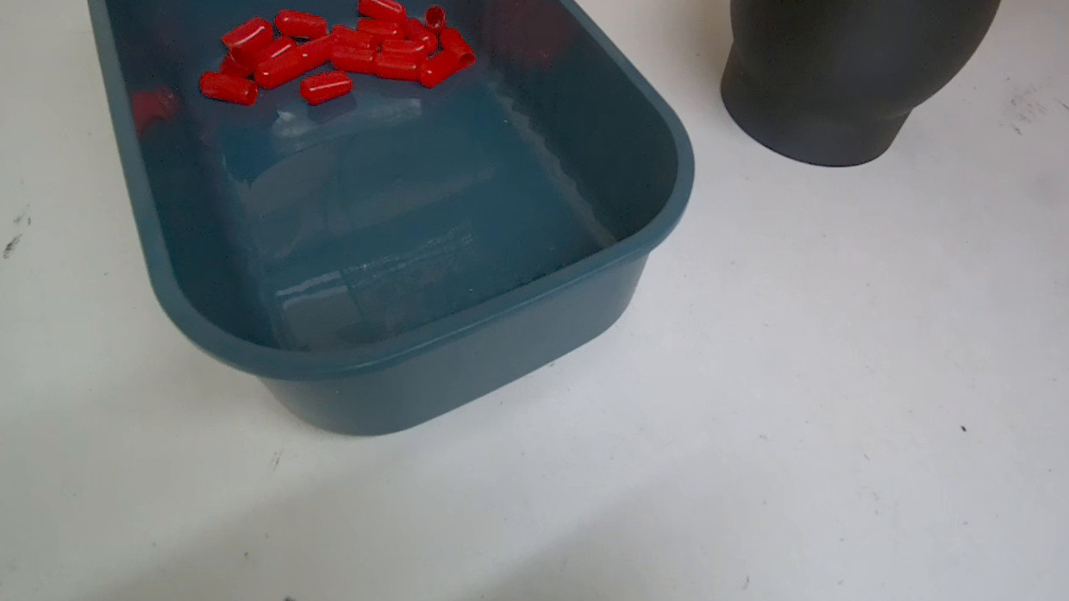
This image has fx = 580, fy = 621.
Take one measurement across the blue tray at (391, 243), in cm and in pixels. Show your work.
Physical size ≈ 16.4 cm
Opposite edges: (133, 205), (645, 80)
Size in the image = √((645 - 133)² + (205 - 80)²) = 527 px
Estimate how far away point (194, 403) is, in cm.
19.8
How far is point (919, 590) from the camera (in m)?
0.187
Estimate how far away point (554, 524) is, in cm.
18.7
